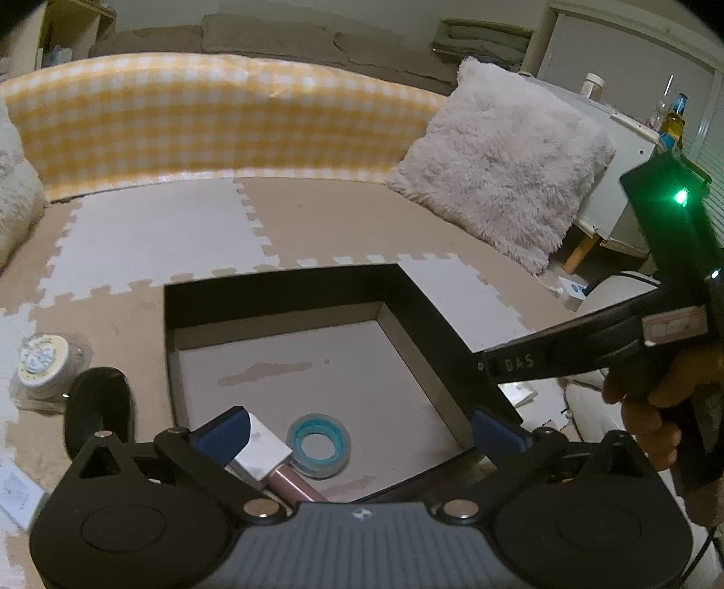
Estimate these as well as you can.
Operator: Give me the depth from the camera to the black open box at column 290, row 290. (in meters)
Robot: ~0.264 meters
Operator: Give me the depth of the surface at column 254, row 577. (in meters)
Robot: ~0.041 meters
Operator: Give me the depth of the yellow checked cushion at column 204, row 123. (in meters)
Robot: ~0.420 meters
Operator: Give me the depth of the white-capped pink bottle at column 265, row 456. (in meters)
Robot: ~0.187 meters
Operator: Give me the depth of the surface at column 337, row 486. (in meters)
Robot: ~0.203 meters
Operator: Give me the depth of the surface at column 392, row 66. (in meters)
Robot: ~1.422 meters
